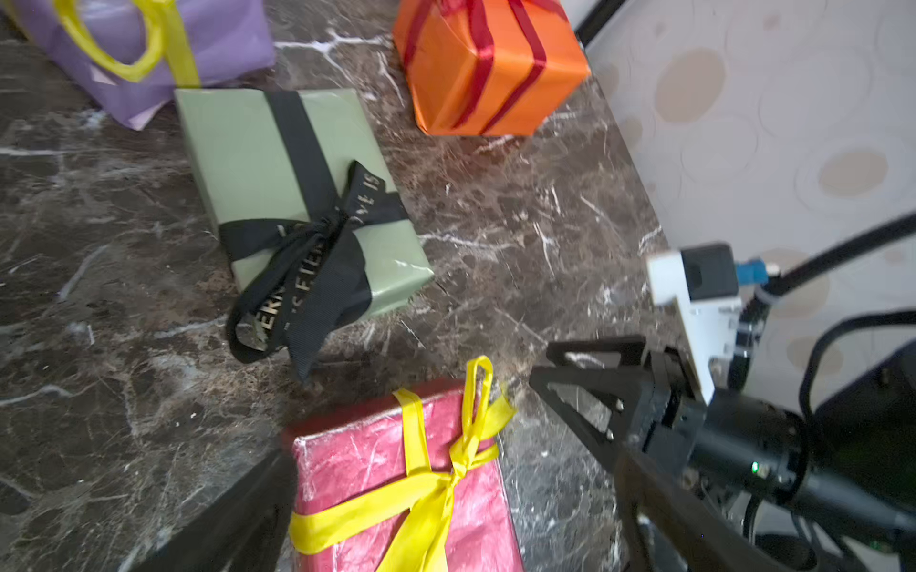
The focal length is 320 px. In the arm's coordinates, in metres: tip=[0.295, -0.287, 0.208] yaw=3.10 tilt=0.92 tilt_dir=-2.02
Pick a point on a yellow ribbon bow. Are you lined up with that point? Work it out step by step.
Yellow ribbon bow: at (421, 493)
Where the gripper would land if lowered vertically: (363, 438)
Error right in the image ≈ 0.038 m
Error up in the image ≈ -0.031 m
Image right, in the arm's axes = (cos(yaw), sin(yaw)) = (cos(3.10), sin(3.10)) = (-0.999, 0.042)
Image up, in the arm's axes = (-sin(yaw), cos(yaw)) = (-0.042, -0.999)
Move = error right × image right + error up × image up = 0.038 × (-0.999, 0.042) + (-0.031) × (-0.042, -0.999) = (-0.037, 0.033) m
Target = tip + move = (0.295, -0.287) + (-0.037, 0.033) = (0.258, -0.254) m
Length of the move = √((-0.037)² + 0.033²) = 0.050 m
Lined up (within 0.02 m)? 0.050 ≥ 0.02, so no
